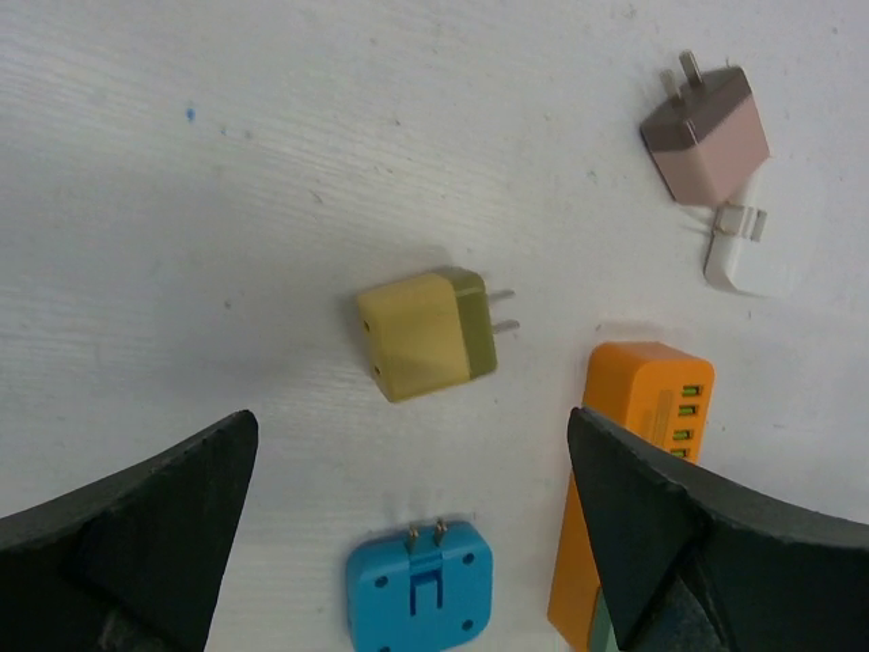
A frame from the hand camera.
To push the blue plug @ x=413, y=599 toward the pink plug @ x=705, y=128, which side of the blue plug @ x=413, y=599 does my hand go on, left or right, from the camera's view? left
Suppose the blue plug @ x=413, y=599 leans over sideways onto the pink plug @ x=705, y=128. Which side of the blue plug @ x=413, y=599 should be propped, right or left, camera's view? right
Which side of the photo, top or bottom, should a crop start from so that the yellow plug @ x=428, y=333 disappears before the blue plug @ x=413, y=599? top
